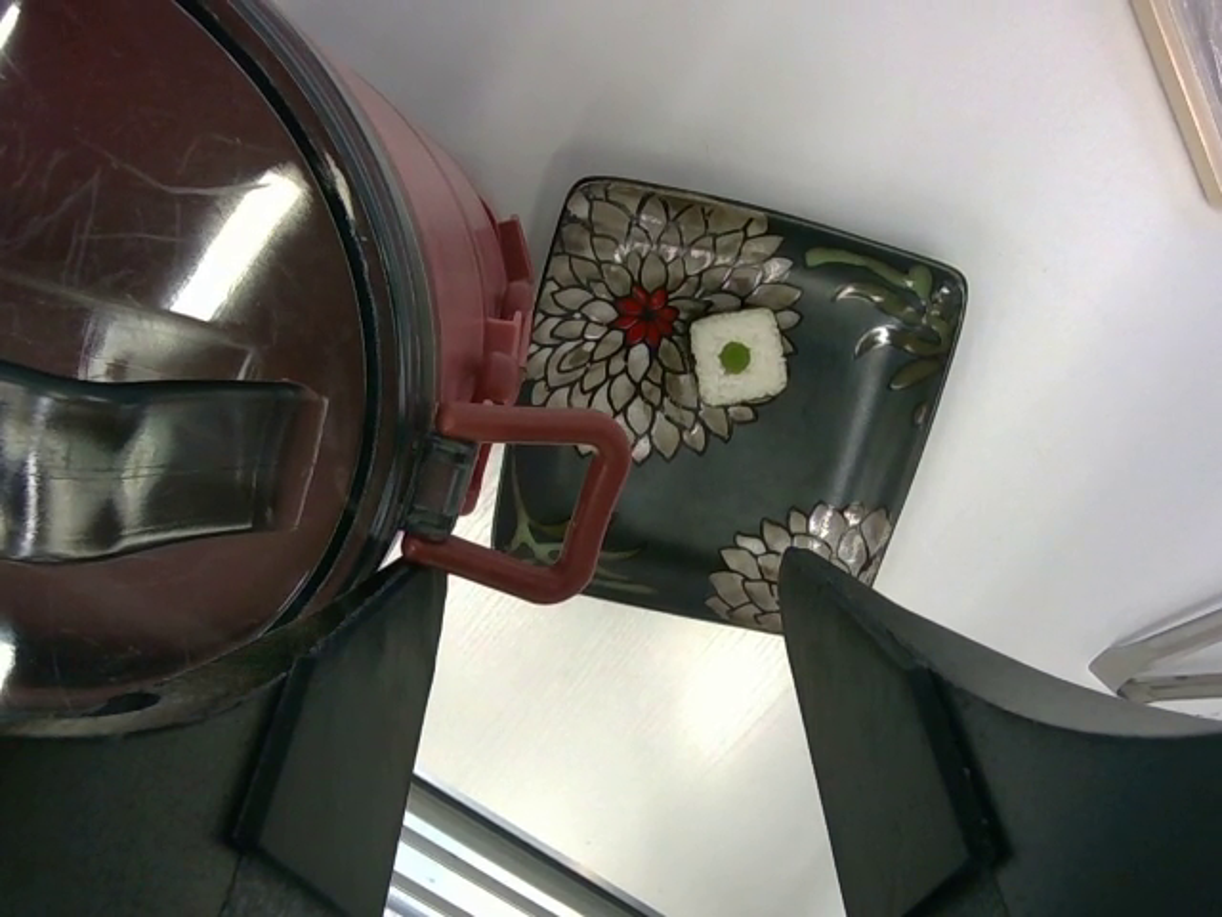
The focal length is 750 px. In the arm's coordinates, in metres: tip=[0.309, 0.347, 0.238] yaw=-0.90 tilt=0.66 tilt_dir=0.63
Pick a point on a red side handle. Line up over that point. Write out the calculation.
Red side handle: pixel (554, 583)
Where the gripper would land: (609, 564)
Offset right in the image ≈ -0.011 m
Offset up in the image ≈ -0.001 m
Image right, in the arm's axes = (cos(yaw), sin(yaw)) = (cos(-0.90), sin(-0.90)) = (0.622, -0.783)
Image up, in the arm's axes = (-sin(yaw), cos(yaw)) = (0.783, 0.622)
Move = offset right × image right + offset up × image up = -0.011 × (0.622, -0.783) + (-0.001) × (0.783, 0.622) = (-0.008, 0.008) m
Target = tip + move = (0.309, 0.347) + (-0.008, 0.008) = (0.301, 0.355) m
Length of the move = √((-0.008)² + 0.008²) = 0.011 m
Lined up before the move (within 0.02 m)? 0.011 < 0.02, so yes
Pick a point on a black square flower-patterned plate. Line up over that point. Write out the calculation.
Black square flower-patterned plate: pixel (808, 467)
Where the gripper would land: (609, 564)
Offset right in the image ≈ 0.102 m
Offset up in the image ≈ -0.030 m (measured in the arm's xy plane; from this camera angle, the point appears above the landing spot)
Image right, in the arm's axes = (cos(yaw), sin(yaw)) = (cos(-0.90), sin(-0.90)) = (0.622, -0.783)
Image up, in the arm's axes = (-sin(yaw), cos(yaw)) = (0.783, 0.622)
Move = offset right × image right + offset up × image up = 0.102 × (0.622, -0.783) + (-0.030) × (0.783, 0.622) = (0.040, -0.099) m
Target = tip + move = (0.309, 0.347) + (0.040, -0.099) = (0.349, 0.248) m
Length of the move = √(0.040² + (-0.099)²) = 0.107 m
Lined up before the move (within 0.02 m)? 0.107 ≥ 0.02, so no
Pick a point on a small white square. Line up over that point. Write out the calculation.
Small white square: pixel (736, 344)
Where the gripper would land: (609, 564)
Offset right in the image ≈ 0.060 m
Offset up in the image ≈ 0.032 m
Image right, in the arm's axes = (cos(yaw), sin(yaw)) = (cos(-0.90), sin(-0.90)) = (0.622, -0.783)
Image up, in the arm's axes = (-sin(yaw), cos(yaw)) = (0.783, 0.622)
Move = offset right × image right + offset up × image up = 0.060 × (0.622, -0.783) + 0.032 × (0.783, 0.622) = (0.062, -0.027) m
Target = tip + move = (0.309, 0.347) + (0.062, -0.027) = (0.371, 0.320) m
Length of the move = √(0.062² + (-0.027)²) = 0.068 m
Lined up before the move (within 0.02 m)? 0.068 ≥ 0.02, so no
